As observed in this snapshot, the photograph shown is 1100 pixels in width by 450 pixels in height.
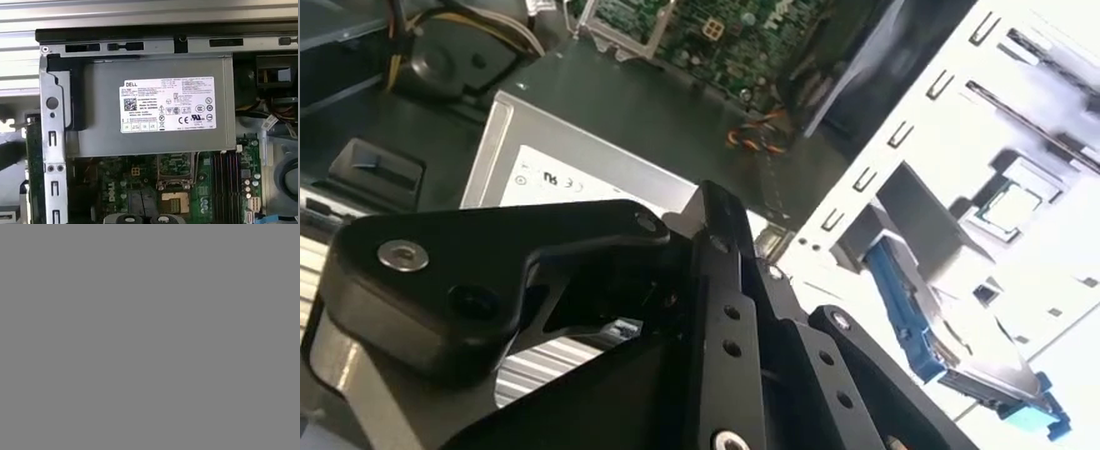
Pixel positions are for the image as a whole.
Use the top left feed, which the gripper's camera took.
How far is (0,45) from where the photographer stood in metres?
0.357

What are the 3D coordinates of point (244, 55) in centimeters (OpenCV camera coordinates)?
(7.9, -4.7, 23.7)

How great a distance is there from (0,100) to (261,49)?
31.9 centimetres

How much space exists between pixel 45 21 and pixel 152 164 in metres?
0.242

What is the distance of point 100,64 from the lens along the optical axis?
8.67 inches

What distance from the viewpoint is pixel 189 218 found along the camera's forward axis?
37.4cm

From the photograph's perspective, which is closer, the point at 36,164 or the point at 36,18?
the point at 36,164

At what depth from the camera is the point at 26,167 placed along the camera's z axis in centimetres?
28.3

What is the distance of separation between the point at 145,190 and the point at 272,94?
0.641 feet

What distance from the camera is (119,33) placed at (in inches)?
8.28

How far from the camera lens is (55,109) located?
0.201 meters

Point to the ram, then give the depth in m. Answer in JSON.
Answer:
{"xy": [226, 187], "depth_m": 0.375}

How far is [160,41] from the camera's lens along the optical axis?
0.216 m

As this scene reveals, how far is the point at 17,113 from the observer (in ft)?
1.160

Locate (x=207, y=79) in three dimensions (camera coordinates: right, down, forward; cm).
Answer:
(4.7, -2.6, 23.1)

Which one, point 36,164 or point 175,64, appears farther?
point 36,164

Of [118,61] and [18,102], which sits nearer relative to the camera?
[118,61]

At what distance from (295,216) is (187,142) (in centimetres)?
27.7
